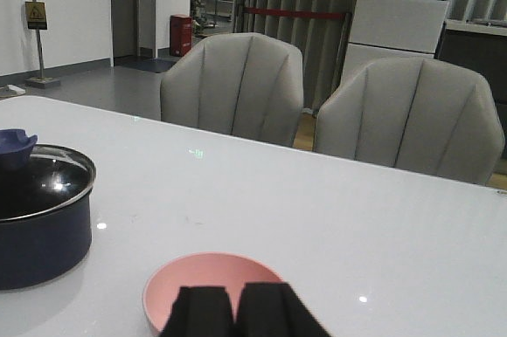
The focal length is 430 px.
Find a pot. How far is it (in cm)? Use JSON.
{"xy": [20, 226], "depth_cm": 42.0}
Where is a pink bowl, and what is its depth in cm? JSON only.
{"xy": [220, 270], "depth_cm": 44.8}
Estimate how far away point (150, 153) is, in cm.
84.5
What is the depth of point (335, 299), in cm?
49.0
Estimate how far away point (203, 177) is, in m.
0.759
